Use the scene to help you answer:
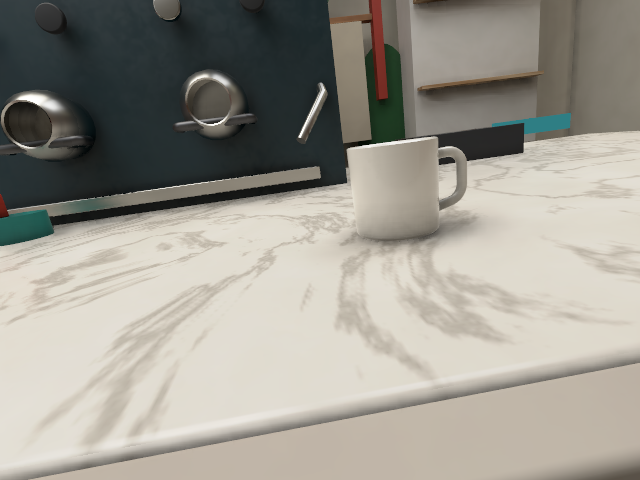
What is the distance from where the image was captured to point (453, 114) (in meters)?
2.18

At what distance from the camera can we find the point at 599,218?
0.33 meters

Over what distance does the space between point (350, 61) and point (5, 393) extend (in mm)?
2403

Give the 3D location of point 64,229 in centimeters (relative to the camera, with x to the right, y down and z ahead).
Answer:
(-56.6, -2.3, 74.9)

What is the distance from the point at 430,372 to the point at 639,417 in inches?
2.72

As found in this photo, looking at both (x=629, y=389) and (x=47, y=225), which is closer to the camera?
(x=629, y=389)

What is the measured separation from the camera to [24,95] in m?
0.67

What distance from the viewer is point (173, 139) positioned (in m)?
0.82

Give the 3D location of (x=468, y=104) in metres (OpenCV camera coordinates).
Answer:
(0.954, -0.870, 2.172)

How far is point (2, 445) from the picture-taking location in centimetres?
14.1

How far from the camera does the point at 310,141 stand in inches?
33.58

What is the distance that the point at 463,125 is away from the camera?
220.2 centimetres

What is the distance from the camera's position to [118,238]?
1.836ft

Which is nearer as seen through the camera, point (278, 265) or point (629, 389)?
point (629, 389)

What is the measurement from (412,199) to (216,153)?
2.102ft

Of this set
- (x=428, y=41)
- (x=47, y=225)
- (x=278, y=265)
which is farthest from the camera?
(x=428, y=41)

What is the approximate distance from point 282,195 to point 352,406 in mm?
712

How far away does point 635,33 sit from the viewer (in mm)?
2097

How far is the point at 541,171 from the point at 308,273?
23.31 inches

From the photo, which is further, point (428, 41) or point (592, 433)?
point (428, 41)

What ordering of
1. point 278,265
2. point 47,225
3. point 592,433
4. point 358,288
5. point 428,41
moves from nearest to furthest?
point 592,433 → point 358,288 → point 278,265 → point 47,225 → point 428,41

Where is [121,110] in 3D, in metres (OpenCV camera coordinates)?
(-0.464, -0.303, 0.791)

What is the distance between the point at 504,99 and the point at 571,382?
251.9 centimetres
